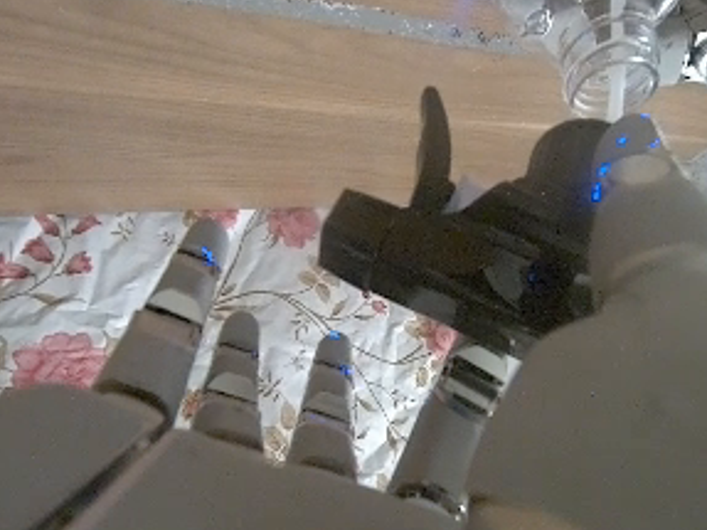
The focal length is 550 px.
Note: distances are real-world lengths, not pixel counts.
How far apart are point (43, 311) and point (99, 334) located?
46 millimetres

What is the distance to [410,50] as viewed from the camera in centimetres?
43.3

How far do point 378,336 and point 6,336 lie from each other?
337 mm

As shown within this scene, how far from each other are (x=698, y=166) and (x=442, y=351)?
61.8cm

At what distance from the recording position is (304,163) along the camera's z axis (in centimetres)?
54.7

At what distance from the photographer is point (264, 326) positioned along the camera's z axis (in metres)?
0.560

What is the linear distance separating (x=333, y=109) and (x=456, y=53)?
4.23 inches

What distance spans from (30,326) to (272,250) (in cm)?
23.0

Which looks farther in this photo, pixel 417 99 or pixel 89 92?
pixel 417 99

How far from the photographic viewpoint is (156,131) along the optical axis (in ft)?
1.467

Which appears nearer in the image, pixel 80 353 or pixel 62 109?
pixel 62 109

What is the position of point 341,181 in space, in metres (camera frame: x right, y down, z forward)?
(-0.011, -0.079, 0.602)

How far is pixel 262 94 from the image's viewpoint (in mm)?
438

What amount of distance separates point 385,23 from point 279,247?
0.875 ft

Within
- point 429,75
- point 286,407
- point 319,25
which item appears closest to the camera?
point 319,25

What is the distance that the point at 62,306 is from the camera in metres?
0.496

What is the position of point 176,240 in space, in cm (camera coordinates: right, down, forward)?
(-17.1, -1.9, 56.1)

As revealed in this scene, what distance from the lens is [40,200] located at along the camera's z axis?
0.491 m

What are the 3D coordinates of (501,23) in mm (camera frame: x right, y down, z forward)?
(113, -166, 433)

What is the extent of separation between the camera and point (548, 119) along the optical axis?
1.960 ft

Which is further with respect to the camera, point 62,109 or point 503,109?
point 503,109

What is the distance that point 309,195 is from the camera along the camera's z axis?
61.5 centimetres

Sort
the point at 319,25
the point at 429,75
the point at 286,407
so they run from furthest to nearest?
the point at 286,407
the point at 429,75
the point at 319,25
